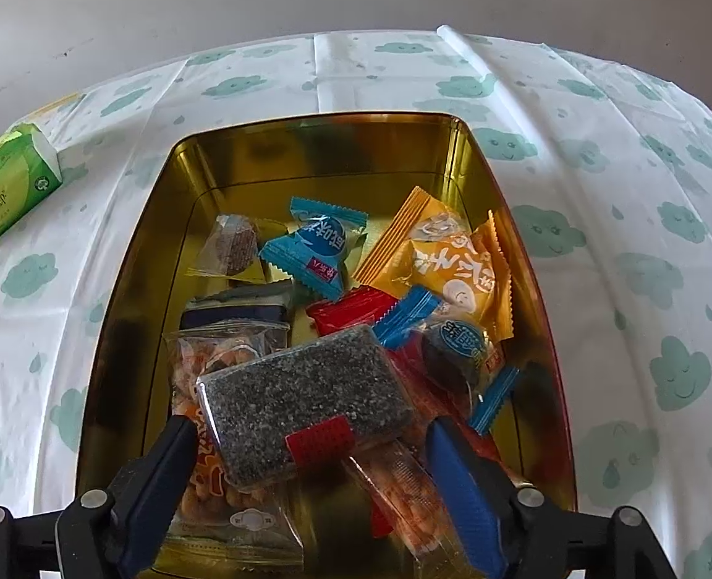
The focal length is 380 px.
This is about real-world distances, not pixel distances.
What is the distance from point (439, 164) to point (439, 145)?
1.6 centimetres

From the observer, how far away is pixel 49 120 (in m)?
0.386

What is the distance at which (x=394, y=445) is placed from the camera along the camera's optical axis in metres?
0.124

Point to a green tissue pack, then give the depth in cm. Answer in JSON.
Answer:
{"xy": [3, 193], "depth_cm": 22.9}

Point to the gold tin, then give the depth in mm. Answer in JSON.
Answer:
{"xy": [130, 298], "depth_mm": 152}

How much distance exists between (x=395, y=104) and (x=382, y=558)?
12.73 inches

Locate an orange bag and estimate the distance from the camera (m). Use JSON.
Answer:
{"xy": [457, 267], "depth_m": 0.165}

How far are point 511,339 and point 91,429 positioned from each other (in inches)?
7.08

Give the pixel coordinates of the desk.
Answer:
(624, 162)

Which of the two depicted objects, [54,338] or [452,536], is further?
[54,338]

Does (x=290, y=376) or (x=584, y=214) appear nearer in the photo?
(x=290, y=376)

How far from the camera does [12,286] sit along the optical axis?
21.1 centimetres

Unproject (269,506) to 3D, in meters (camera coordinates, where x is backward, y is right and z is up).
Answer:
(-0.112, -0.028, -0.074)

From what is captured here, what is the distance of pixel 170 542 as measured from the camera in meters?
0.106

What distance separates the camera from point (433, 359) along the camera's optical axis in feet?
0.454

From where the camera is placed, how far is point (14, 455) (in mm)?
141

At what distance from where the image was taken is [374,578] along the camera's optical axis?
12.1 centimetres

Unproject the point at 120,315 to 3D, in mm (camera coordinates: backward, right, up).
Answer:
(-144, -102, -10)

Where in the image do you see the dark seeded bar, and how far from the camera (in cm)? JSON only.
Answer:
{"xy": [309, 400], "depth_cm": 10.5}

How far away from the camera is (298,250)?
18.1 centimetres

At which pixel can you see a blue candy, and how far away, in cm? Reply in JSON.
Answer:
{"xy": [321, 242], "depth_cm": 18.2}

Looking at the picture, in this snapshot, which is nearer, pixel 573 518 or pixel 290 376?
pixel 573 518

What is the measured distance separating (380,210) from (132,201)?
184 mm
